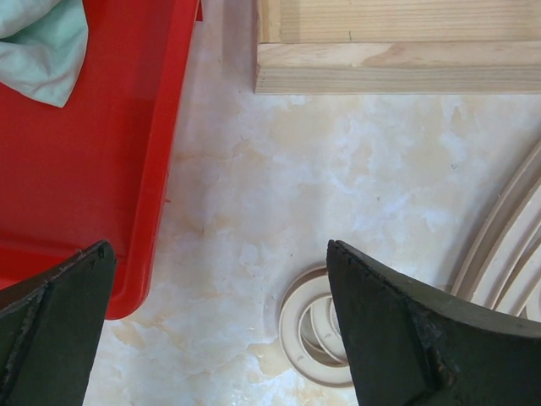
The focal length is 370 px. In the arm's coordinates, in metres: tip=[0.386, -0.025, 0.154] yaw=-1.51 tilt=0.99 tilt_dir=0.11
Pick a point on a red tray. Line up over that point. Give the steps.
Red tray: at (3, 179)
Spot straight below the gripper: (233, 248)
Gap right in the image ≈ -0.185 m
Gap up in the image ≈ 0.054 m
Image right, in the arm's axes = (cos(yaw), sin(yaw)) = (cos(-1.51), sin(-1.51)) = (0.061, -0.998)
Image up, in the arm's axes = (-sin(yaw), cos(yaw)) = (0.998, 0.061)
Move = gap right × image right + gap up × image up = -0.185 × (0.061, -0.998) + 0.054 × (0.998, 0.061) = (0.043, 0.188) m
Target = tip + move = (0.386, -0.025) + (0.043, 0.188) = (0.429, 0.163) m
Distance to move = √(0.043² + 0.188²) = 0.193 m
Lined up to begin with (within 0.02 m)? 0.193 ≥ 0.02, so no
